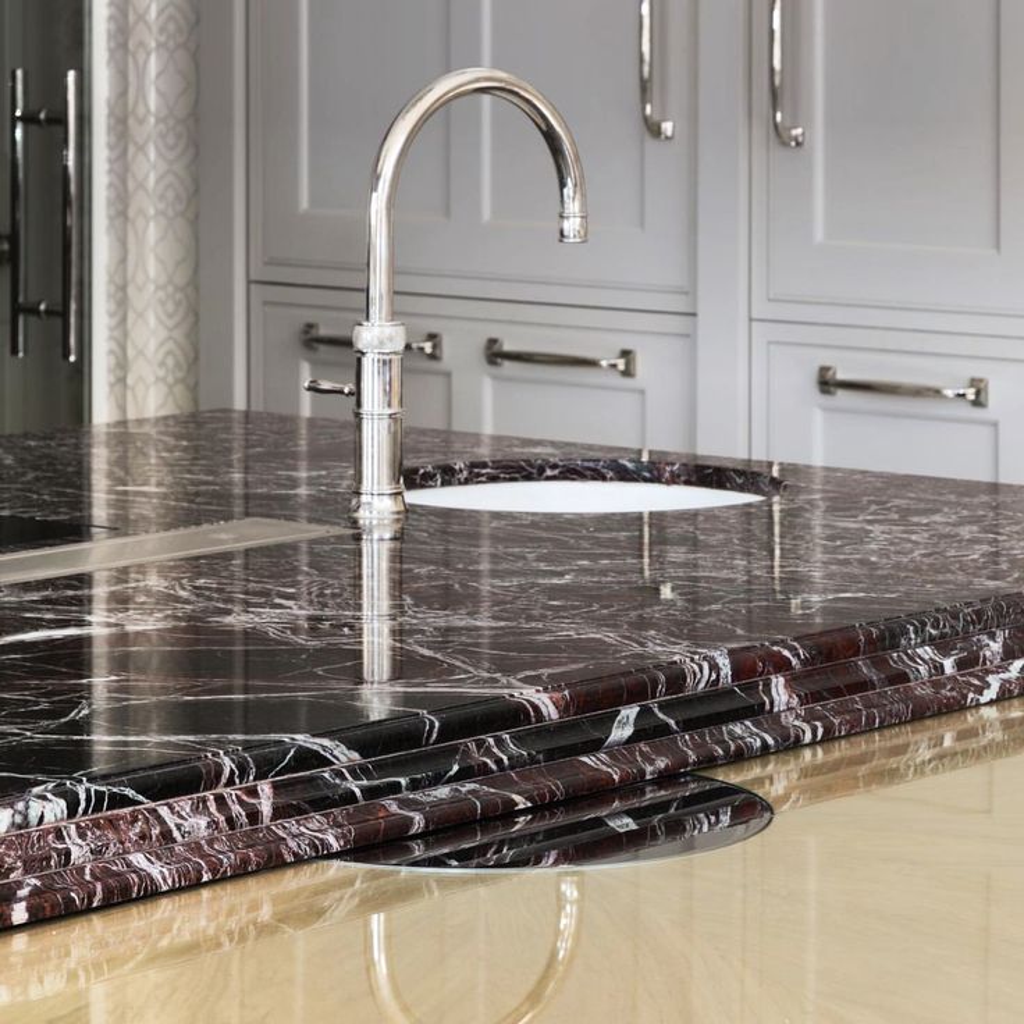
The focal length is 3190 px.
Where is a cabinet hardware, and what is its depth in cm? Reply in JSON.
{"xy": [903, 390], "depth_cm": 397.3}
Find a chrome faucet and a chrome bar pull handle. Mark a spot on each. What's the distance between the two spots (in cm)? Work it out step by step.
Chrome faucet: at (380, 277), depth ≈ 272.7 cm
Chrome bar pull handle: at (73, 220), depth ≈ 457.0 cm
Gap across the image ≈ 56.0 cm
Depth gap = 457.0 - 272.7 = 184.3 cm
Straight-line distance = sqrt(gap across the image^2 + depth gap^2) = sqrt(56.0^2 + 184.3^2) = 192.6 cm
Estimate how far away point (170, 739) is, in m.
2.21
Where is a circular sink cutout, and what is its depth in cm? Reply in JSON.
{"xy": [578, 497], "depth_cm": 306.7}
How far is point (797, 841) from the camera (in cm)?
223.3
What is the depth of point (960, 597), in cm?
249.4
